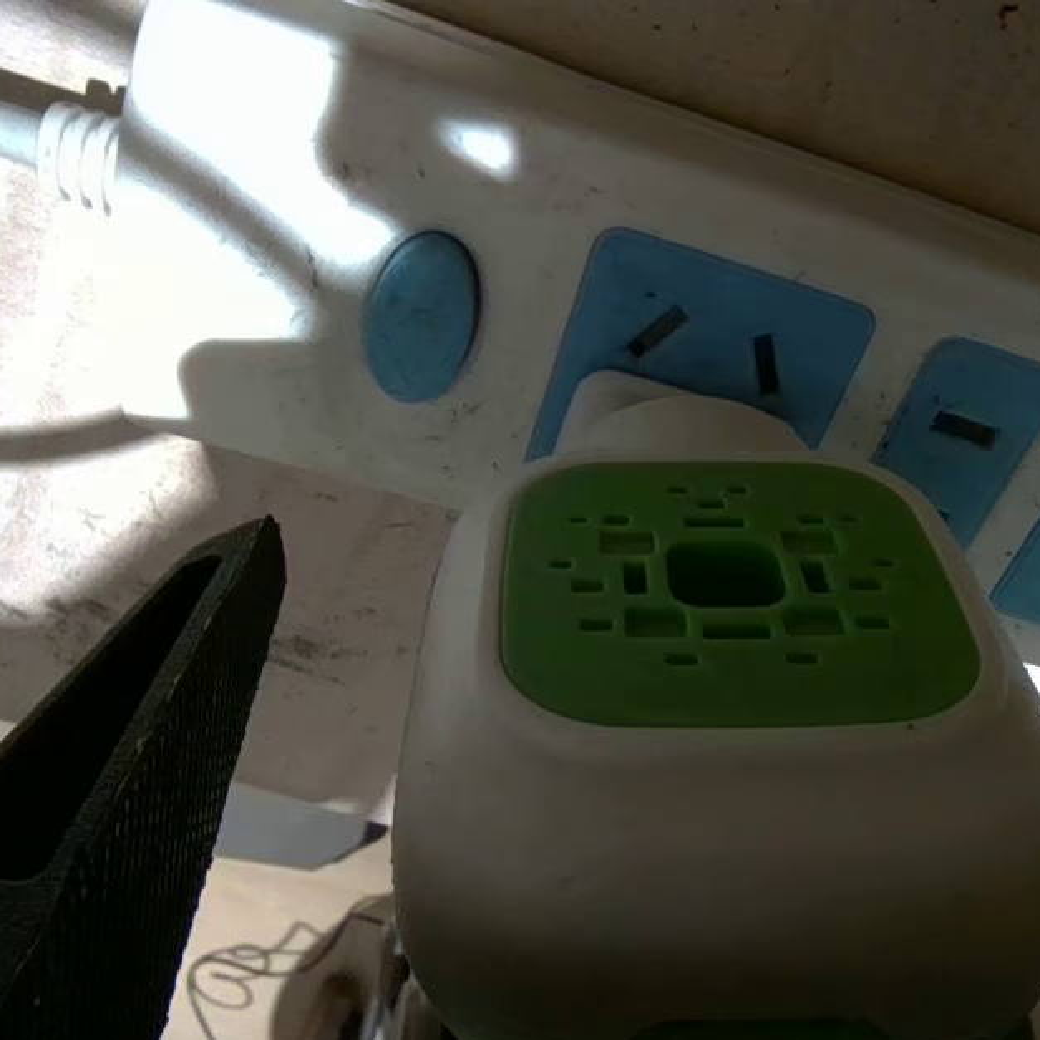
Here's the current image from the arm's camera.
Operator: To grasp the small round blue button, what opening width is needed? I need it in centimetres.
Robot: 1.4 centimetres
Operator: How long is the small round blue button please? I need it in centimetres.
Robot: 2.0 centimetres
